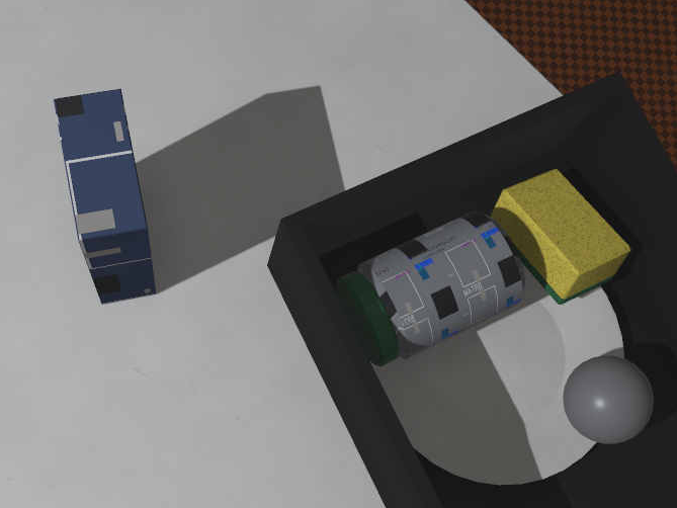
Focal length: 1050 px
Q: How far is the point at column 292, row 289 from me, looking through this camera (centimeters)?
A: roughly 72.8 centimetres
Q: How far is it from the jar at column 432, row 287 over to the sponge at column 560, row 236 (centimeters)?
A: roughly 11.2 centimetres
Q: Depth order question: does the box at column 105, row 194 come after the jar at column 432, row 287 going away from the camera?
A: no
